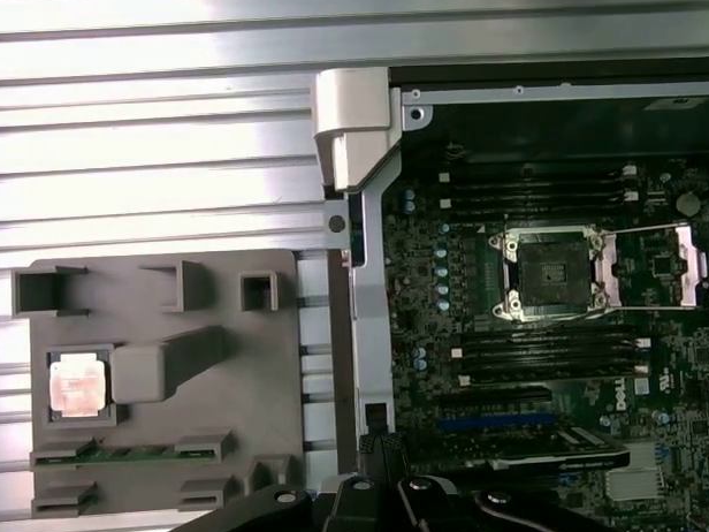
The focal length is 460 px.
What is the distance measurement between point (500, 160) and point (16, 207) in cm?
40.2

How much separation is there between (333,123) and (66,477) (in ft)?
1.170

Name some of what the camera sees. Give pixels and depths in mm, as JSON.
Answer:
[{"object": "cpu", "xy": [76, 381], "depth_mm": 352}]

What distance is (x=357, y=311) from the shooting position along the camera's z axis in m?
0.214

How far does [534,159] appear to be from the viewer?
36.4cm

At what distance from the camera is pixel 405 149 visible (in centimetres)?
31.8

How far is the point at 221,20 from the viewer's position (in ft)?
1.278

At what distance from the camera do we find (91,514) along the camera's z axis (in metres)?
0.363

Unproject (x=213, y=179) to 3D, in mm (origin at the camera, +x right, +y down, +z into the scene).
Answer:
(-118, -73, 383)

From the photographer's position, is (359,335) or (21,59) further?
(21,59)

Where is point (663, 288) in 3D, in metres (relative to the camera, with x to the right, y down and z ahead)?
(0.252, 0.018, 0.369)

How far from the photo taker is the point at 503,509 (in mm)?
104

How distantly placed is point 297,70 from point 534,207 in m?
0.228

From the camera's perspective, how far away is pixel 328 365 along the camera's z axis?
0.378m

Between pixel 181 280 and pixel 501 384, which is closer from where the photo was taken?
pixel 181 280

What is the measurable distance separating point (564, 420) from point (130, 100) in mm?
440

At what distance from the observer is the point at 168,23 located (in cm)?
38.9

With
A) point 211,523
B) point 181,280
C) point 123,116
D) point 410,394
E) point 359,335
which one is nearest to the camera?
point 211,523
